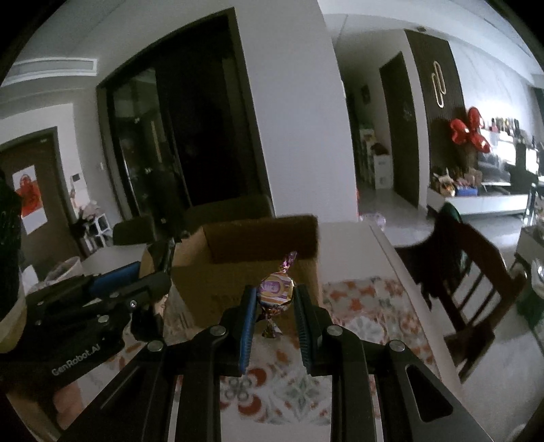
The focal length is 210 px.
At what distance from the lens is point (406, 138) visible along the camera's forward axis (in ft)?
7.308

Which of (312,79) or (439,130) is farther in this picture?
(439,130)

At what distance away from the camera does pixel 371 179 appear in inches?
128.59

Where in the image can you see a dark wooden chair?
[476,282]

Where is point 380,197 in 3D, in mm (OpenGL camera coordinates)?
(1612, 574, -2915)

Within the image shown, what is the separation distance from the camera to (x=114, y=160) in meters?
1.507

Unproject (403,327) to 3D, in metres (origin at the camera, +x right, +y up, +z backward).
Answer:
(0.207, -0.152, -0.270)

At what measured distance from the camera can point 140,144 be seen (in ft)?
4.861

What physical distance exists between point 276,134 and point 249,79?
43.3 centimetres

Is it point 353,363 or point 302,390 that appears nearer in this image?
point 353,363

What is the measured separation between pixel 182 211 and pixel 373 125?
141.40 inches

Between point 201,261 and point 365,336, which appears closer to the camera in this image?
point 365,336

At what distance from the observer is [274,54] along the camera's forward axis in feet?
3.233

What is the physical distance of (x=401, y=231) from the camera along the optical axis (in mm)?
1902

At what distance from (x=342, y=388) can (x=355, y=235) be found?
22.30 inches

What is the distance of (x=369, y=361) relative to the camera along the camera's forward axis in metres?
0.062

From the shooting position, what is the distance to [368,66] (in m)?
2.374

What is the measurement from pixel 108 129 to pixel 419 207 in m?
3.645
